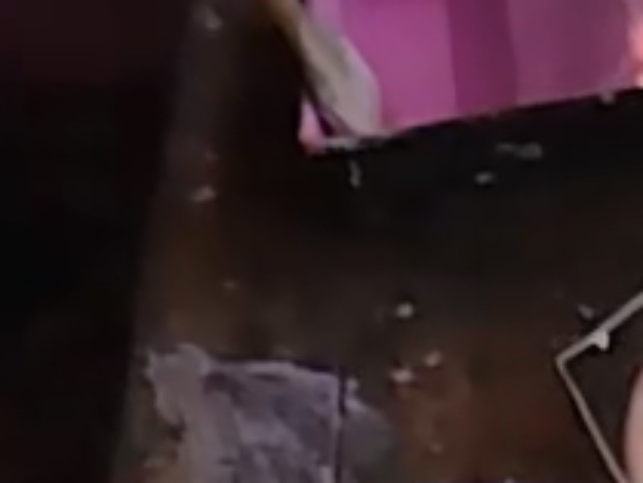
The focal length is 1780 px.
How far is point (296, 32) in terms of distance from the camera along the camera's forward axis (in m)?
1.029

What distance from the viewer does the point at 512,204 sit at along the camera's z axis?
100.3 cm

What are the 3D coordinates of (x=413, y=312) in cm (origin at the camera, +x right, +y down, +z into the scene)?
(5.2, 3.9, 99.7)

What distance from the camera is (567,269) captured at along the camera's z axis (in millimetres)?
984

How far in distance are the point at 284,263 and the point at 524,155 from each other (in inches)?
6.11

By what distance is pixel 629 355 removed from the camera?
71.3cm

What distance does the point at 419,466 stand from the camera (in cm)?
91.6

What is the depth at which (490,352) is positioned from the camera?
0.965 metres

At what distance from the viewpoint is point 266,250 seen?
1.058 m

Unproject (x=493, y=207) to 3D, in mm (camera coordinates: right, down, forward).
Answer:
(98, -19, 1010)

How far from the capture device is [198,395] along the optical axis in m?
0.983

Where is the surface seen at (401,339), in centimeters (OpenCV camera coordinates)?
(4.4, 5.4, 98.5)

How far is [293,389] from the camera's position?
0.976 meters

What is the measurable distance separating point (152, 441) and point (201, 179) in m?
0.231
